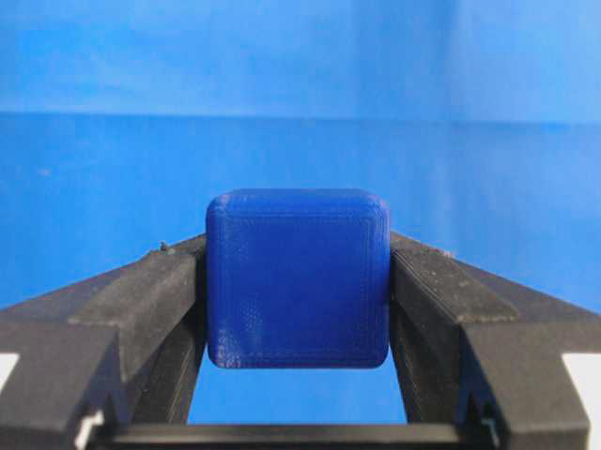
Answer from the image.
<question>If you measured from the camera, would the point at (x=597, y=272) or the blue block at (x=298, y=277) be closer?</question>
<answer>the blue block at (x=298, y=277)</answer>
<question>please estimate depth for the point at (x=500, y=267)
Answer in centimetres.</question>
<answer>around 37.5 cm</answer>
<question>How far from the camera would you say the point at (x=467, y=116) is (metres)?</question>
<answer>around 0.384 m</answer>
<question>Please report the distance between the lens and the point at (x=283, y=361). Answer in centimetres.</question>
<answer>around 13.6 cm</answer>
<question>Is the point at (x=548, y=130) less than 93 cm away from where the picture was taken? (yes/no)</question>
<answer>yes</answer>
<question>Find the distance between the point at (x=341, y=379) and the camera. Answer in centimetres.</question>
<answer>around 36.2 cm</answer>
